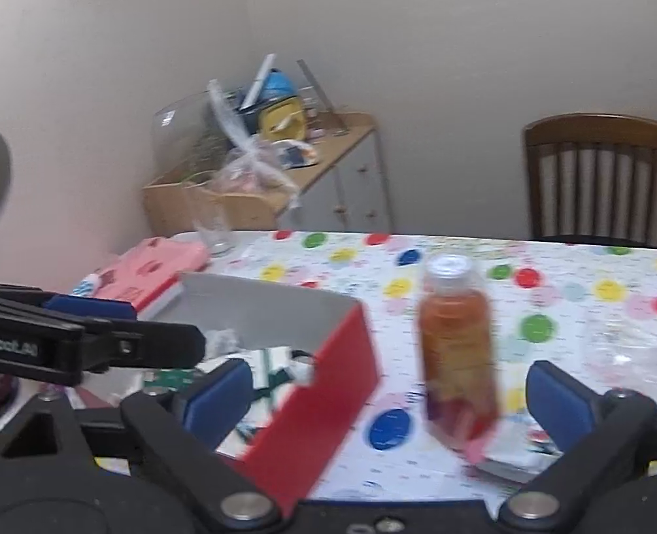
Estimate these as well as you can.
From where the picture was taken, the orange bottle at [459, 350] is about 0.351 meters away.
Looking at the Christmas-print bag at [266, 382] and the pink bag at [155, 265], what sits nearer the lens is the Christmas-print bag.
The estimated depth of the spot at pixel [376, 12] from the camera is 1.184 meters.
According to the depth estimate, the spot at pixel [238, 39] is 1.298 meters from the camera.
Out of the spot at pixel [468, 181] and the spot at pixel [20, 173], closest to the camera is the spot at pixel [20, 173].
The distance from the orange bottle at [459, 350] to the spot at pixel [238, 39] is 1.245 meters.
